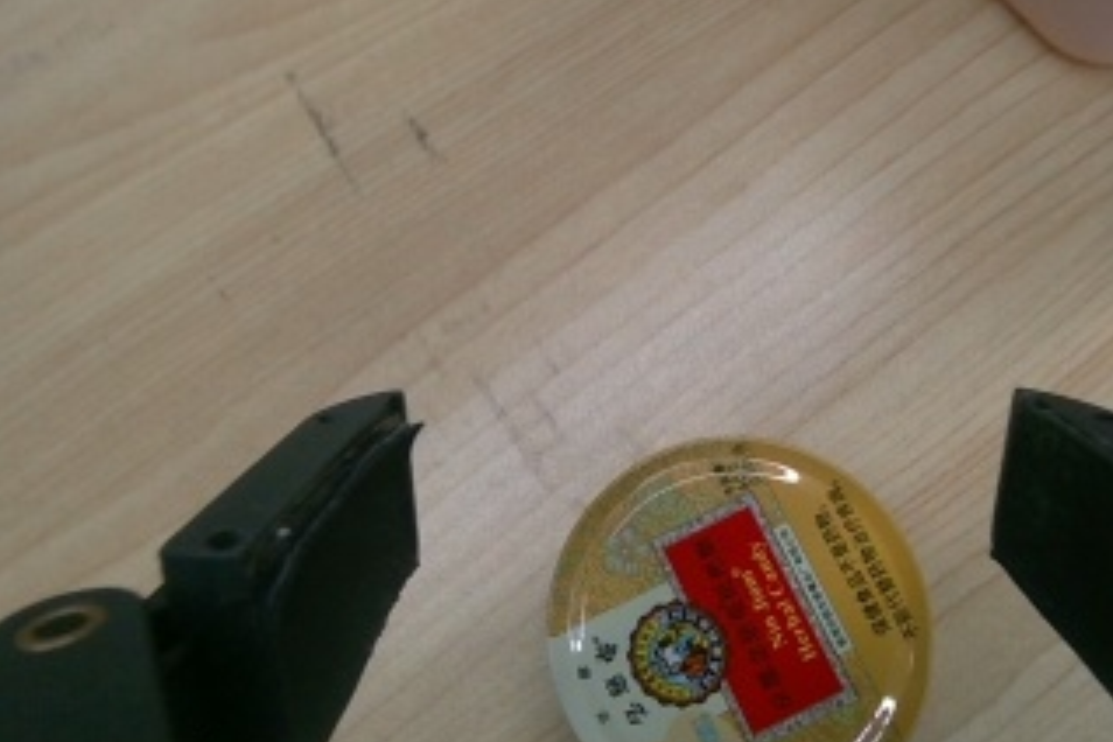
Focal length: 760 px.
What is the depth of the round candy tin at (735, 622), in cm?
13.7
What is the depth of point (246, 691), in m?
0.066
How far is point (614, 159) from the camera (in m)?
0.187
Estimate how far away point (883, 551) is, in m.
0.137
